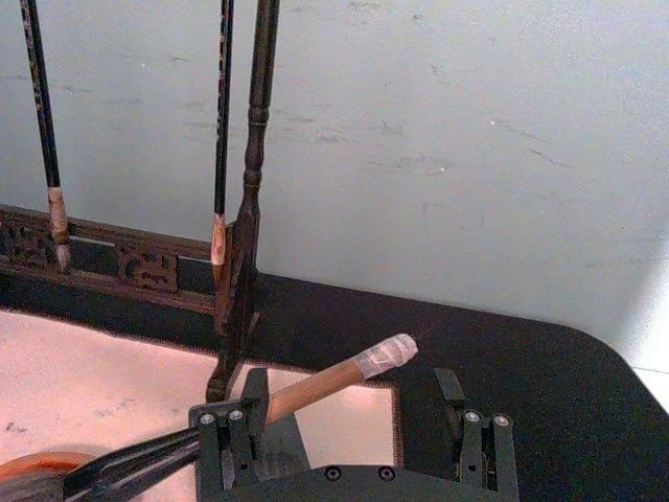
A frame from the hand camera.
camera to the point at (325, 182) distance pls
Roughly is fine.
17 inches
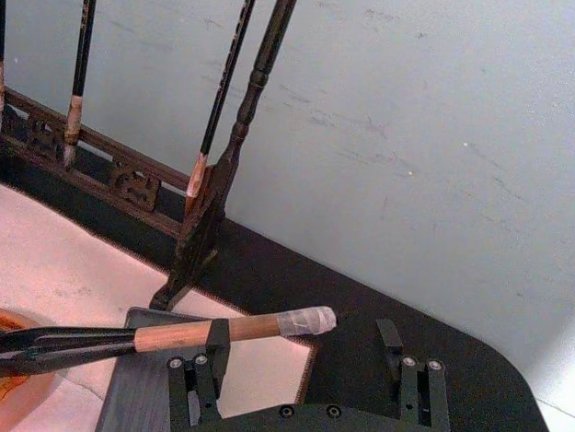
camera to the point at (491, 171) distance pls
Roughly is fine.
15 inches
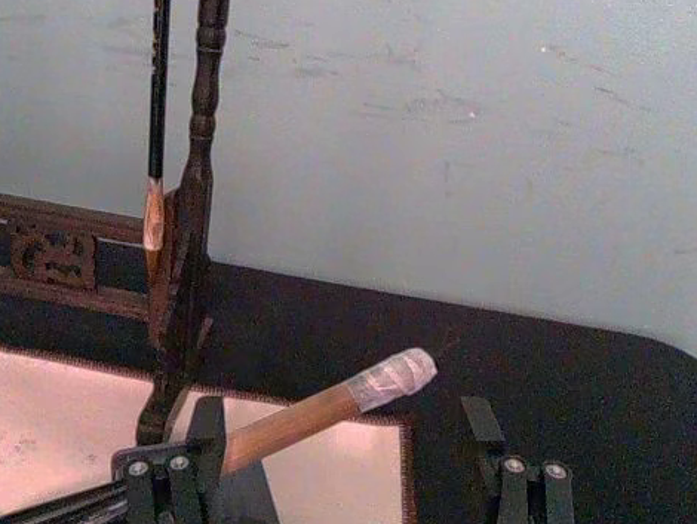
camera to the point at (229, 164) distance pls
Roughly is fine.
18 inches
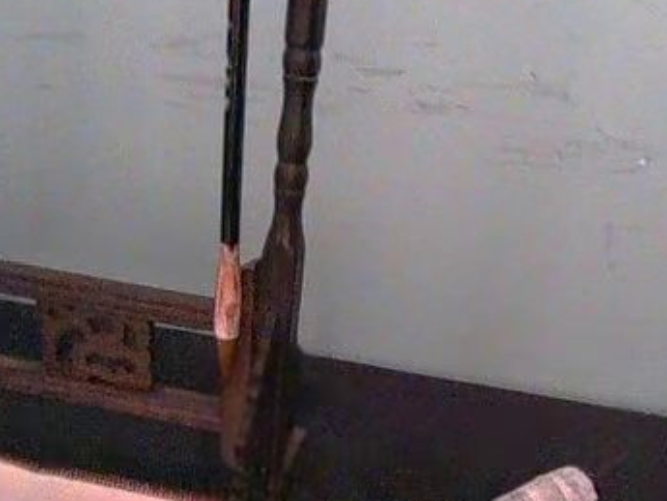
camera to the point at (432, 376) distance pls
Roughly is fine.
19 inches
